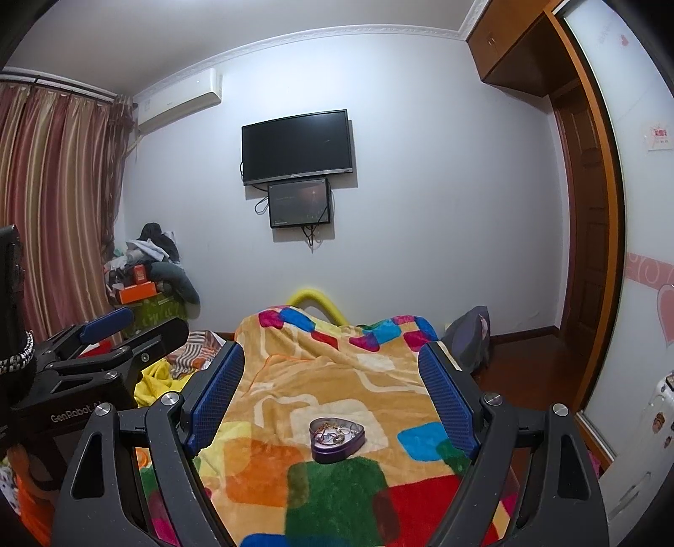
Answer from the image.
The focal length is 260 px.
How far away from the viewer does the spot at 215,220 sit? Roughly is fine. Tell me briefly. Close to 1735 mm.
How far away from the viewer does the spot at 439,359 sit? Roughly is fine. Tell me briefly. Close to 109 mm.
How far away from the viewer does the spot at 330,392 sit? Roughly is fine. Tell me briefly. Close to 547 mm.
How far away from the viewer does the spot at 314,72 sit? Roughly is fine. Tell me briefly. Close to 1435 mm.
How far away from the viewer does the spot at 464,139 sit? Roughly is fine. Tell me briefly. Close to 1420 mm.
